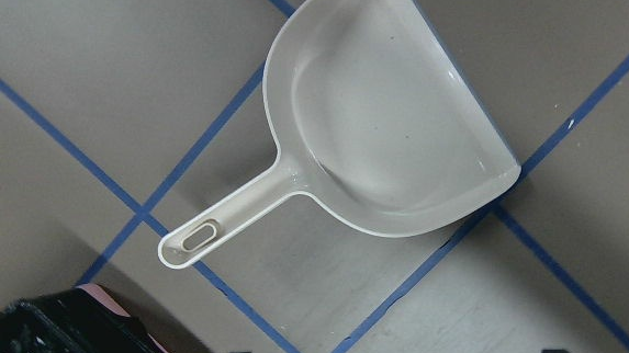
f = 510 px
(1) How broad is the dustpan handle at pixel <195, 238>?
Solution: approx. 0.029 m
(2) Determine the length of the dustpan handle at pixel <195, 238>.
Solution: approx. 0.129 m
